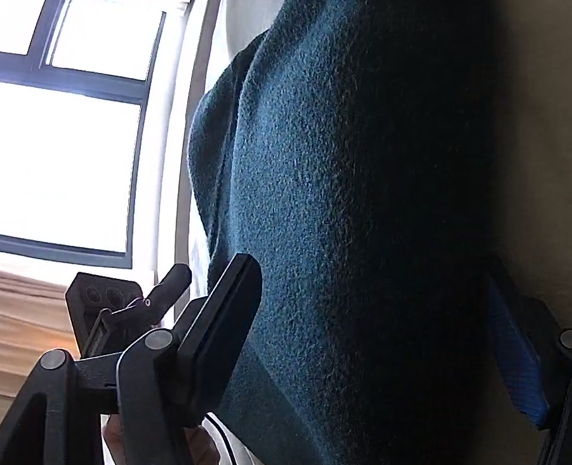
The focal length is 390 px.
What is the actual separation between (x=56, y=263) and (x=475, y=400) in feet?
7.181

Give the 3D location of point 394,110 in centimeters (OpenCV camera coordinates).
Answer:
(2.7, -3.0, 9.2)

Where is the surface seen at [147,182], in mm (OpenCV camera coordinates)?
(-728, -231, 1971)

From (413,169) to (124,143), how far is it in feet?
7.021

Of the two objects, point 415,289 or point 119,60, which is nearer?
point 415,289

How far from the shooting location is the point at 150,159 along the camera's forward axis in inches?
76.97

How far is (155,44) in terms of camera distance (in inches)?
76.38

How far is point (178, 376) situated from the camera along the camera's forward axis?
75 millimetres

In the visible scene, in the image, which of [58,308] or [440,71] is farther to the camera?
[58,308]

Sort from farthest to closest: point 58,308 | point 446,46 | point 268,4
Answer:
point 58,308 → point 268,4 → point 446,46

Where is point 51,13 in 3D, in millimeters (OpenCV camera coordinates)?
(-1394, -1099, 1680)

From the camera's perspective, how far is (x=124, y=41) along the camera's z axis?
1873mm

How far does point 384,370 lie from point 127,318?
8.72 inches

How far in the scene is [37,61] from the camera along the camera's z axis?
1.713m

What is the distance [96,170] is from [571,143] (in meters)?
2.184

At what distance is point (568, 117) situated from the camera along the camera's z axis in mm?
64

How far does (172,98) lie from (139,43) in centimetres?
42.1

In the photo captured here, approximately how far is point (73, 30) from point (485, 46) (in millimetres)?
2315

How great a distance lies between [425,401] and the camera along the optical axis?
0.312 ft

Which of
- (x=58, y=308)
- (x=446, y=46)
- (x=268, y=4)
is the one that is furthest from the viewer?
(x=58, y=308)

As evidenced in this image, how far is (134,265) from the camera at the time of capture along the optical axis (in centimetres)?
200.7

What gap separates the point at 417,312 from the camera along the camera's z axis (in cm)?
9.5

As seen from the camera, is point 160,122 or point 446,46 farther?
point 160,122
